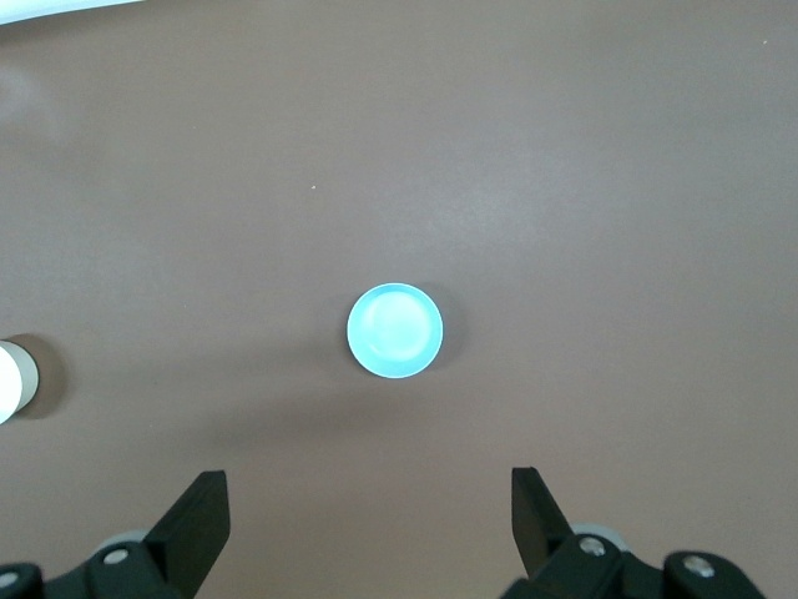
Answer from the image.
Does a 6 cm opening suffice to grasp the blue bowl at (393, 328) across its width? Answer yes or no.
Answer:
no
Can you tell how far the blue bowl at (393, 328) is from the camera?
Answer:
64.4 cm
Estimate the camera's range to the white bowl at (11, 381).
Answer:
61.4 cm
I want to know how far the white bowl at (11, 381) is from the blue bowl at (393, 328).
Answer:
49.5 cm
